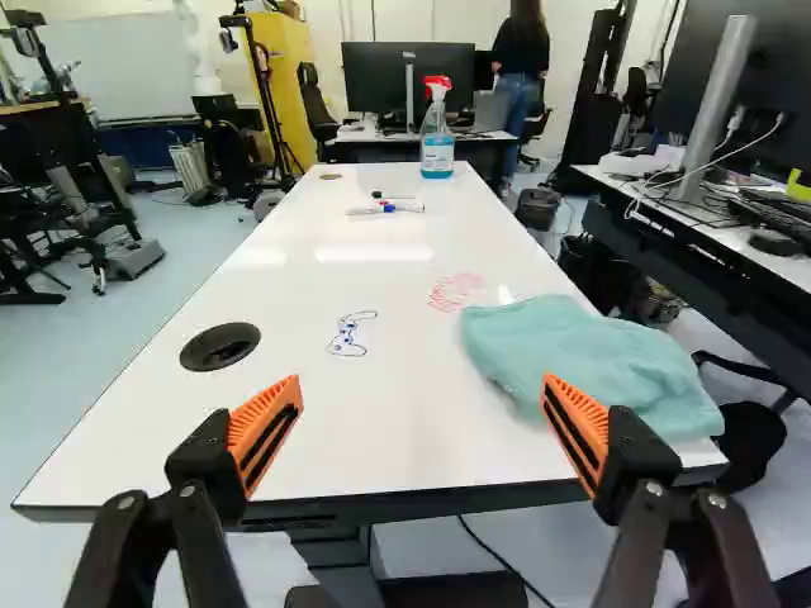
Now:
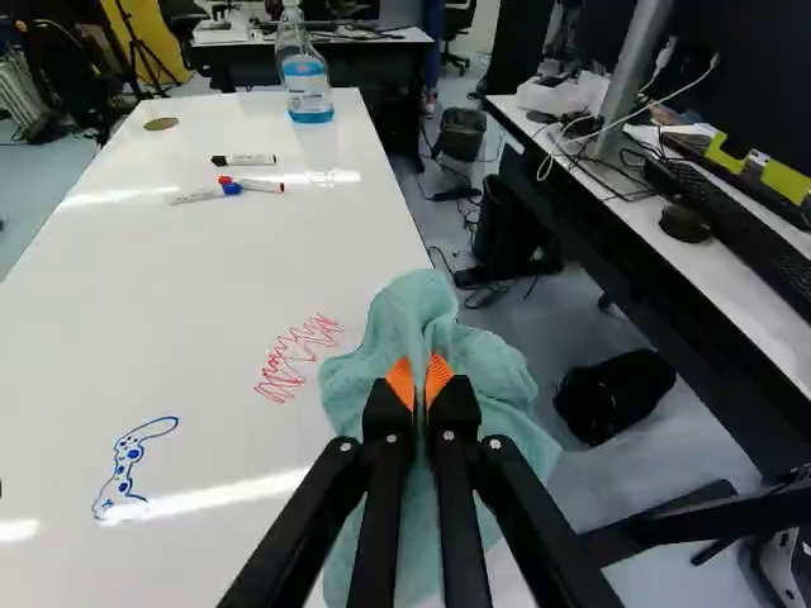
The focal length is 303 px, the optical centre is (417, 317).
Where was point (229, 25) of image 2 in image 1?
[363, 128]
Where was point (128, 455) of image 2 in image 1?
[347, 326]
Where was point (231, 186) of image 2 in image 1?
[388, 206]
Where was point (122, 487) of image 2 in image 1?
[346, 340]
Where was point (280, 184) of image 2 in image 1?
[422, 207]
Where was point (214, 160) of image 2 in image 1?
[373, 194]
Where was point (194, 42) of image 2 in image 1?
[335, 139]
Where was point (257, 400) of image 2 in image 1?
[429, 309]
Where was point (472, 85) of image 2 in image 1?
[542, 177]
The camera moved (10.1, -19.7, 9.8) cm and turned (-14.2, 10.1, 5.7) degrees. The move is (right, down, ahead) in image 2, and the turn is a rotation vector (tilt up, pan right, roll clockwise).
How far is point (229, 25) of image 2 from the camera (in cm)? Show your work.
Same point in image 1: (363, 128)
Lens distortion: too large to triangulate
Depth by eye ~ 148.1 cm
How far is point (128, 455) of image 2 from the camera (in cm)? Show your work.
Same point in image 1: (347, 326)
Lens distortion: small
Corrected for the turn = (347, 326) rotated by (14.2, -10.1, -5.7) degrees = (283, 258)
Shift in y = 258 - 455 = -197 px
Pixels from centre = 258 - 317 = -59 px
Depth = (focal length * move down - pixels from centre * move ahead) / shift = (303 * (-19.7) - (-59) * 9.8) / (-197) = (-5969.1 - (-578.2)) / (-197) = -5390.9 / (-197) = 27.4 cm
